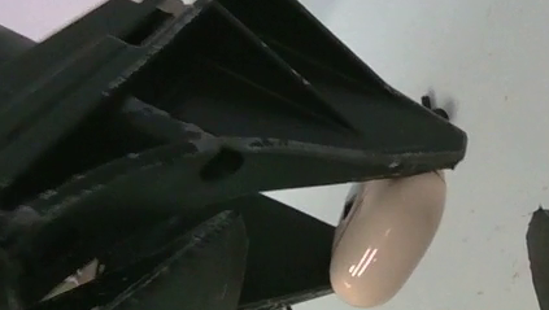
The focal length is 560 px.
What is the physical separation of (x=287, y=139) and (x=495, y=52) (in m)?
0.276

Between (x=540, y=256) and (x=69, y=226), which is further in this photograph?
(x=540, y=256)

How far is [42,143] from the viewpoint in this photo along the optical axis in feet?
0.321

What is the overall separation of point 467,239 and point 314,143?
26.0cm

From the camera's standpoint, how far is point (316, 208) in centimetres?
46.9

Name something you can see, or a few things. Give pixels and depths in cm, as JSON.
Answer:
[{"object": "case", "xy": [390, 244], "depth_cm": 15.6}]

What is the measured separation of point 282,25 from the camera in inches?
6.19

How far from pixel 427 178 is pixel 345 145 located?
0.032m

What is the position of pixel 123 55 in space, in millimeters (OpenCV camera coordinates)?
(-29, -20, 117)

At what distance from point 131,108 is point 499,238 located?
0.287m

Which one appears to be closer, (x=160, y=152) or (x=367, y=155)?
(x=160, y=152)

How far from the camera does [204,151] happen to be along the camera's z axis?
0.366ft

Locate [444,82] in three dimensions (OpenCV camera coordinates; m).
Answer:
(0.121, -0.052, 0.384)

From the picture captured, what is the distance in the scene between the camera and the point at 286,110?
13.9 centimetres

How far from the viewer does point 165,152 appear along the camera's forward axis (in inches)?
4.22

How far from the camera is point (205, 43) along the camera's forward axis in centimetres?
14.1

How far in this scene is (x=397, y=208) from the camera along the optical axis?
6.02 inches

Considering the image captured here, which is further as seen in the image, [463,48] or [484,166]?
[463,48]
